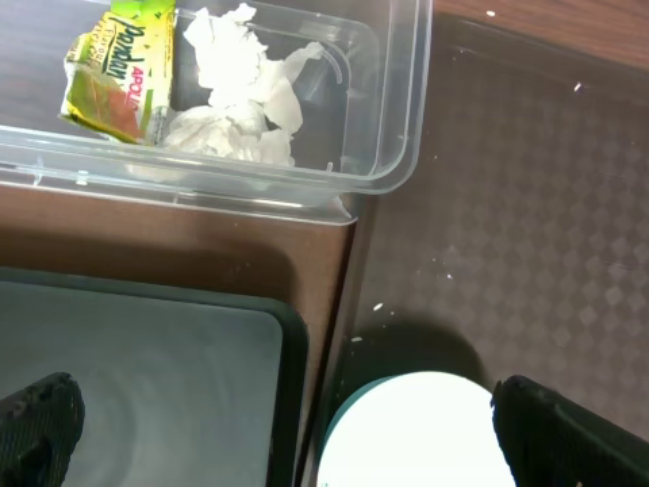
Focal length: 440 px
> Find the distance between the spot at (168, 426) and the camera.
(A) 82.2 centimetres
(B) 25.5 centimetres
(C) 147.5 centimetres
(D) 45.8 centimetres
(B)
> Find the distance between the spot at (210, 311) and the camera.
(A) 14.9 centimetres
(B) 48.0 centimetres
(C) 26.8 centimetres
(C)
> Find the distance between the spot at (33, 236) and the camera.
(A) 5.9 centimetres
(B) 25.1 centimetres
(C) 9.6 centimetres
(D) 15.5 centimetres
(B)
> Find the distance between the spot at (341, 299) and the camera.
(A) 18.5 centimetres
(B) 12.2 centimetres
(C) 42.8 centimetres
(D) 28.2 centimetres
(D)
